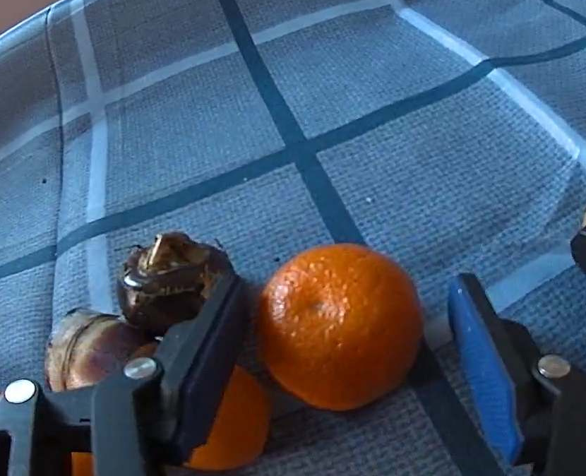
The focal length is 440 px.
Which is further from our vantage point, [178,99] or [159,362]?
[178,99]

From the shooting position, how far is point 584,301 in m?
0.121

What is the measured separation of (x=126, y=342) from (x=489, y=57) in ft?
0.687

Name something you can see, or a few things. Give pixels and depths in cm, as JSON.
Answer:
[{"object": "orange", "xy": [340, 325], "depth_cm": 10.3}]

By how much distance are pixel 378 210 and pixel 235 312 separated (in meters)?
0.080

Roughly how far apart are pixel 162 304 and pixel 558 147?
0.162m

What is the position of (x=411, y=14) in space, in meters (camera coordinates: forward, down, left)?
(0.242, -0.142, -0.074)

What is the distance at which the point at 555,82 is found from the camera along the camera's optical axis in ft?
0.582

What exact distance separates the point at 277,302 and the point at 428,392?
5.4 cm

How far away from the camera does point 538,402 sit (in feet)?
0.221

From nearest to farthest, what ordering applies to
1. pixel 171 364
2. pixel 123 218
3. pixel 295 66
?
pixel 171 364, pixel 123 218, pixel 295 66

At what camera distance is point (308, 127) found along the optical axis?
203 millimetres

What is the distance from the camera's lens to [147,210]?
19.4 centimetres

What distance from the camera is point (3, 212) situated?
22.6 centimetres

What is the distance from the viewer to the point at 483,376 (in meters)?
0.085

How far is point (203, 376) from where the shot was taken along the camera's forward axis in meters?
0.085

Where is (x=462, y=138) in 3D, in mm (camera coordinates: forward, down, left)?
(176, -43, -74)

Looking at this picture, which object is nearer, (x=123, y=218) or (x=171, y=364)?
(x=171, y=364)
